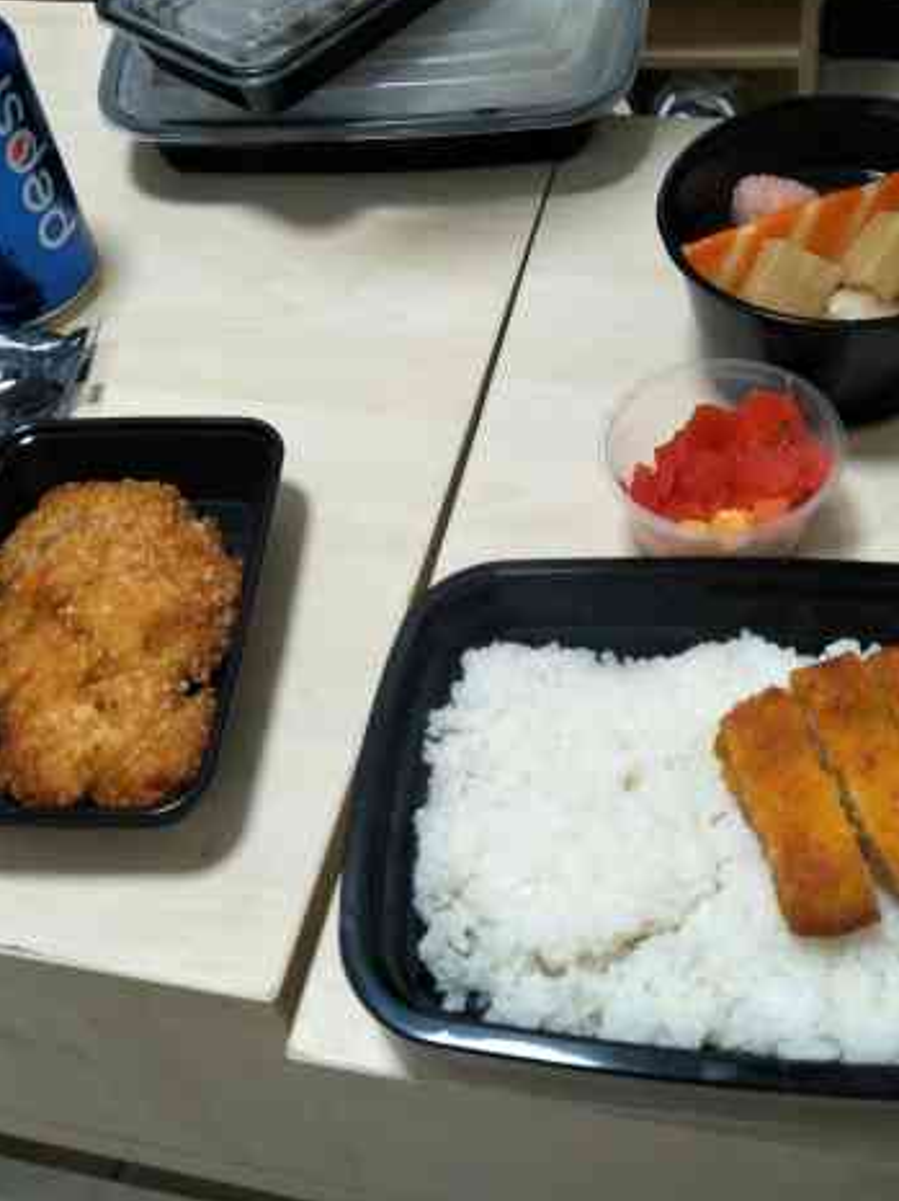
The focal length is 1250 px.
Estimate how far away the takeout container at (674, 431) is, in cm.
40.0
